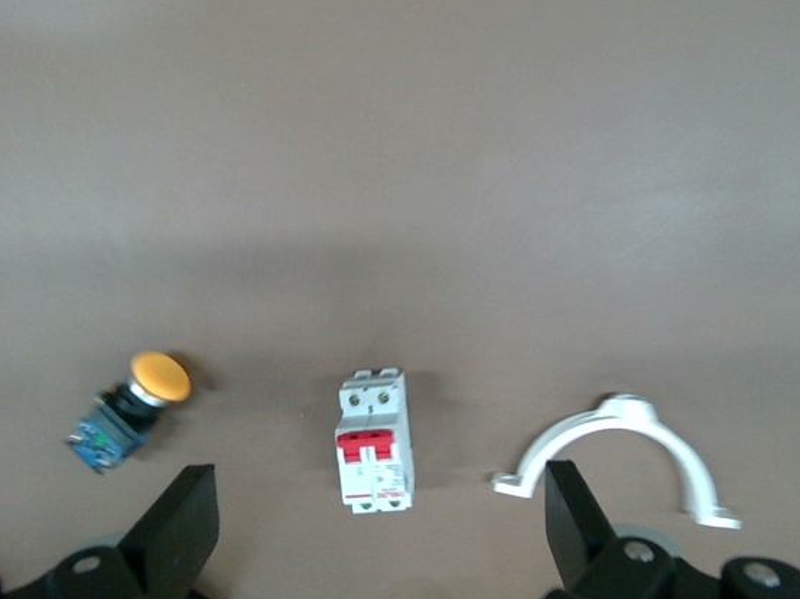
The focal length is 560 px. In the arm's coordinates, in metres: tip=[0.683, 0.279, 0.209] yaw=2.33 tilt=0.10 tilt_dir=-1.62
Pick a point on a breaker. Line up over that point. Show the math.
Breaker: pixel (371, 433)
Going straight down, the gripper lands at: (421, 347)
Offset right in the image ≈ -0.024 m
Offset up in the image ≈ -0.037 m
Image right, in the arm's axes = (cos(yaw), sin(yaw)) = (cos(2.33), sin(2.33)) = (-0.688, 0.725)
Image up, in the arm's axes = (-sin(yaw), cos(yaw)) = (-0.725, -0.688)
Move = offset right * image right + offset up * image up = -0.024 * (-0.688, 0.725) + (-0.037) * (-0.725, -0.688) = (0.043, 0.008) m
New position = tip + move = (0.683, 0.279) + (0.043, 0.008) = (0.726, 0.287) m
Distance to move = sqrt(0.043^2 + 0.008^2) = 0.044 m
Lined up already (within 0.02 m)? 0.044 >= 0.02, so no
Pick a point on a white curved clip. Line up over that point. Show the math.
White curved clip: pixel (621, 412)
Going straight down, the gripper lands at: (421, 347)
Offset right in the image ≈ 0.126 m
Offset up in the image ≈ -0.040 m
Image right, in the arm's axes = (cos(yaw), sin(yaw)) = (cos(2.33), sin(2.33)) = (-0.688, 0.725)
Image up, in the arm's axes = (-sin(yaw), cos(yaw)) = (-0.725, -0.688)
Move = offset right * image right + offset up * image up = 0.126 * (-0.688, 0.725) + (-0.040) * (-0.725, -0.688) = (-0.058, 0.119) m
New position = tip + move = (0.683, 0.279) + (-0.058, 0.119) = (0.625, 0.398) m
Distance to move = sqrt((-0.058)^2 + 0.119^2) = 0.132 m
Lined up already (within 0.02 m)? 0.132 >= 0.02, so no
